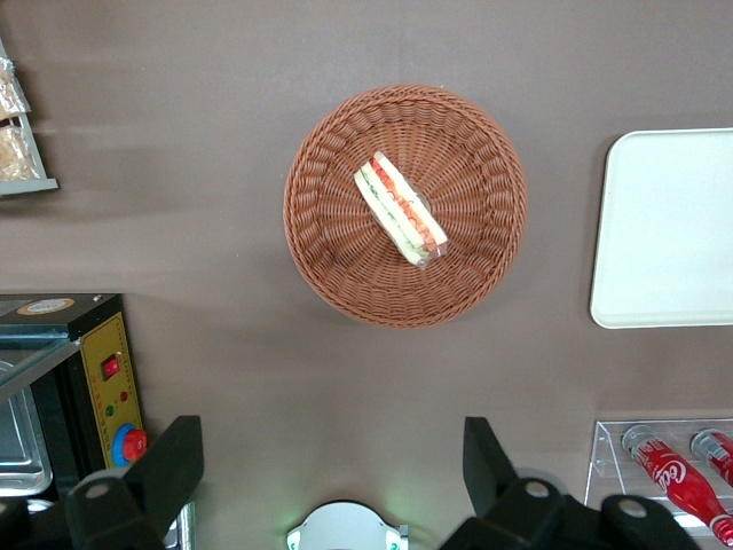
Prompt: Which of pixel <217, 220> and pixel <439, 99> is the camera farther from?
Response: pixel <217, 220>

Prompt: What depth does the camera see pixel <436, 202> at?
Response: 57.2 cm

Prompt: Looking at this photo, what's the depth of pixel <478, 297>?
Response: 56.4 cm

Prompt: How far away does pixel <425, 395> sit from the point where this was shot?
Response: 66.9 cm

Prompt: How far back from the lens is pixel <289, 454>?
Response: 70.2 cm

